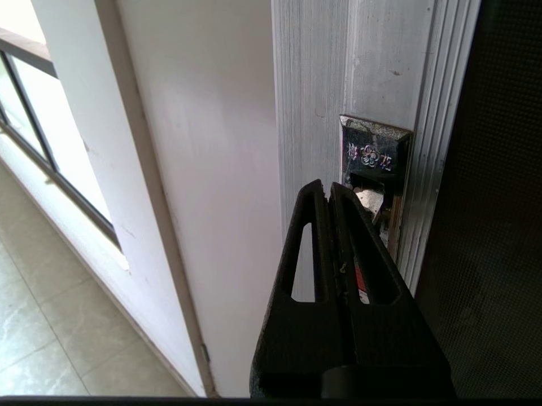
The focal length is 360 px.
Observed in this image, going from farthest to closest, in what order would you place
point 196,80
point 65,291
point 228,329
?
point 65,291 > point 228,329 > point 196,80

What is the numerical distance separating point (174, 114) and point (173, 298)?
0.630 metres

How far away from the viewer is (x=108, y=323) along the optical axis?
1.872 meters

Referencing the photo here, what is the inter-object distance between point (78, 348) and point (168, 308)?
0.893 meters

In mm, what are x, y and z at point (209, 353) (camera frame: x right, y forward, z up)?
(-194, 1181, -480)

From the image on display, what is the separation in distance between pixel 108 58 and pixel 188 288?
625 millimetres

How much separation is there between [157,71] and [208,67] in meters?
0.167

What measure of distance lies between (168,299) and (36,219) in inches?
79.85

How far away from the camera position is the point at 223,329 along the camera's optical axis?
0.975 meters

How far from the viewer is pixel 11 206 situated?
2.831 metres

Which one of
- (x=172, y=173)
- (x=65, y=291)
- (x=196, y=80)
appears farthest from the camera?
(x=65, y=291)

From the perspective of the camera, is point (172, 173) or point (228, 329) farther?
point (228, 329)

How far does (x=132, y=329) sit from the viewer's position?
72.15 inches

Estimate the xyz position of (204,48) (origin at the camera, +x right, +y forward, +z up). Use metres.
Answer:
(-0.090, 0.504, 0.211)

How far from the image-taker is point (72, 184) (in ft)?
6.207

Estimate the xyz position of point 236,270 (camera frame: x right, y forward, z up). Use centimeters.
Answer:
(-6.9, 75.0, -13.8)

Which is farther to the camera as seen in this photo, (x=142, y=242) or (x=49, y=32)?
(x=142, y=242)

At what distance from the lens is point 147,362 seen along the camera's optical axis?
167.8cm

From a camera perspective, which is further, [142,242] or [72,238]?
[72,238]

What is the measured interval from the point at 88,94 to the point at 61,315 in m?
1.495

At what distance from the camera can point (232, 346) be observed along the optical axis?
0.980 metres

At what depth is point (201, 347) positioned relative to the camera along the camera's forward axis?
119.2cm

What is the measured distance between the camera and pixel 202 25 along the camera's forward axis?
19.02 inches
